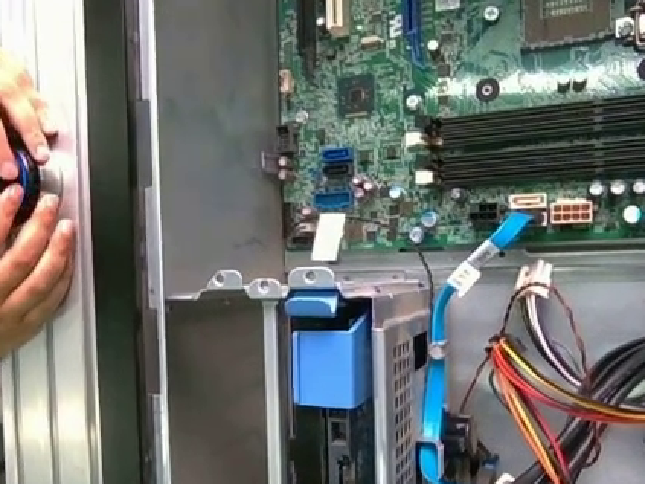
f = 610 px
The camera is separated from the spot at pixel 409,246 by 340 mm.
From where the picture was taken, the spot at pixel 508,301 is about 326 mm away.
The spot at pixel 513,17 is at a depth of 324 mm.
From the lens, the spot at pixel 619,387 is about 265 mm away.
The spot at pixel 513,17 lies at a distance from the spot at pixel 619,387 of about 191 mm.
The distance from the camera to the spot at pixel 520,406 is 263 mm.
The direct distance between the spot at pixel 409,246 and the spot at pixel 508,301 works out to 61 mm.
